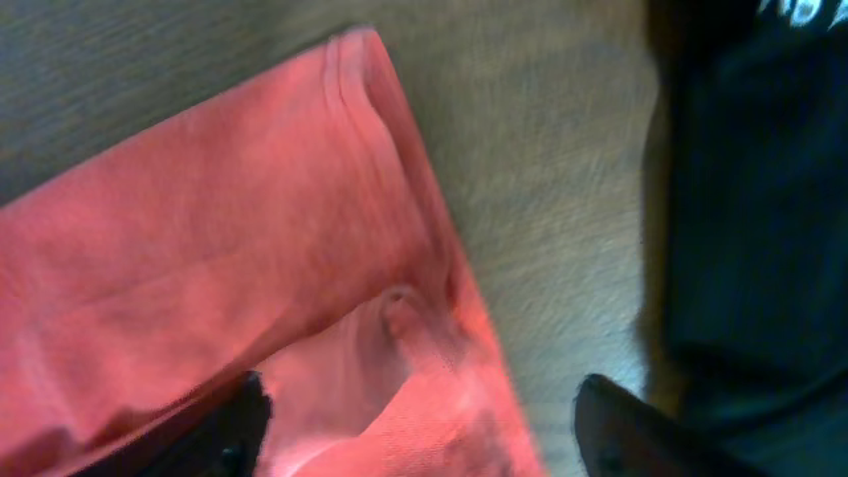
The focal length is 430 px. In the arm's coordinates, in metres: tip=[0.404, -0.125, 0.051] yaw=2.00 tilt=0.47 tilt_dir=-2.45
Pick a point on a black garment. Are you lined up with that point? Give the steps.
Black garment: at (758, 259)
Where the gripper would land: (442, 340)
Gap right in the picture ≈ 0.094 m
Gap up in the picture ≈ 0.030 m
Picture right, in the arm's axes = (cos(yaw), sin(yaw)) = (cos(2.00), sin(2.00)) = (-0.416, 0.909)
Picture up, in the arm's axes = (-sin(yaw), cos(yaw)) = (-0.909, -0.416)
Move = gap right × picture right + gap up × picture up = 0.094 × (-0.416, 0.909) + 0.030 × (-0.909, -0.416) = (-0.066, 0.073) m
New position = tip + move = (0.404, -0.125) + (-0.066, 0.073) = (0.338, -0.052) m
Distance to move = √((-0.066)² + 0.073²) = 0.098 m
Lined up (within 0.02 m)? 0.098 ≥ 0.02, so no
